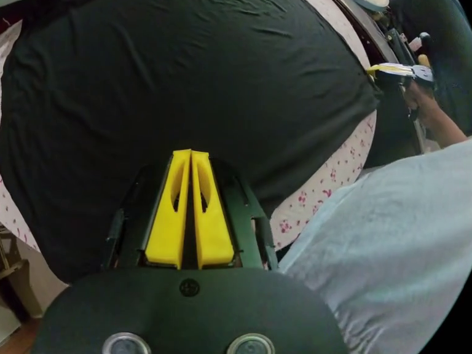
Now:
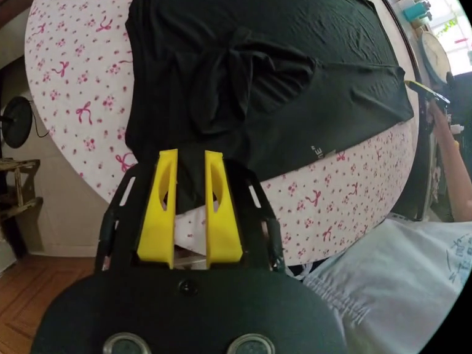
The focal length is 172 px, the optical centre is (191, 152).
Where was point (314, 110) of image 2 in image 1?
[149, 71]
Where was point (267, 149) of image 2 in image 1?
[88, 130]
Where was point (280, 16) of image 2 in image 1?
[112, 12]
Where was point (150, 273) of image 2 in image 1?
on the gripper
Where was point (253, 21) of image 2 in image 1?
[83, 29]
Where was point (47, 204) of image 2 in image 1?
[32, 265]
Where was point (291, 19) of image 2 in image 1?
[125, 8]
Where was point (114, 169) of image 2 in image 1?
out of view
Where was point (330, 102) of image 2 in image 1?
[174, 56]
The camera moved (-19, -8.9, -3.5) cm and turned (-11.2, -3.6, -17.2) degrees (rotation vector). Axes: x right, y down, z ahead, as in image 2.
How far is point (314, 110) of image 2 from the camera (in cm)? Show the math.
Match in image 1: (149, 71)
Lens distortion: too large to triangulate
Depth by eye ~ 21.7 cm
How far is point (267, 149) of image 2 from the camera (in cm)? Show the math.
Match in image 1: (88, 130)
Lens distortion: too large to triangulate
Depth by eye ~ 21.1 cm
